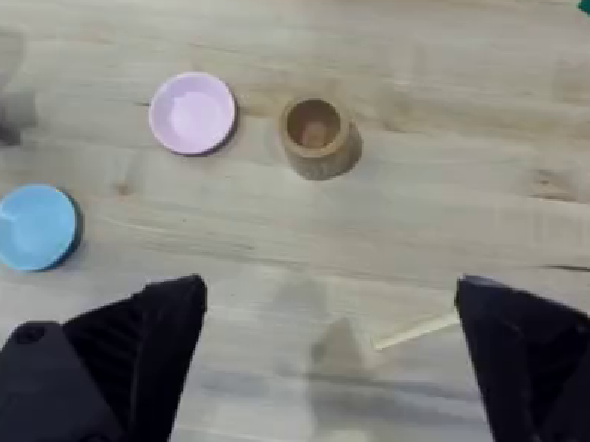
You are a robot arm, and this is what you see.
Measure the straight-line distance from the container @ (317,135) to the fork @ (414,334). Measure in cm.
18.9 centimeters

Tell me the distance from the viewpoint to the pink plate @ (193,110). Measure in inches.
20.0 inches

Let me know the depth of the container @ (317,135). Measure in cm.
47.7 centimeters

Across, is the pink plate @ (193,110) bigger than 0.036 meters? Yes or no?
yes

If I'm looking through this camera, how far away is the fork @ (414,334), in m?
0.462 meters

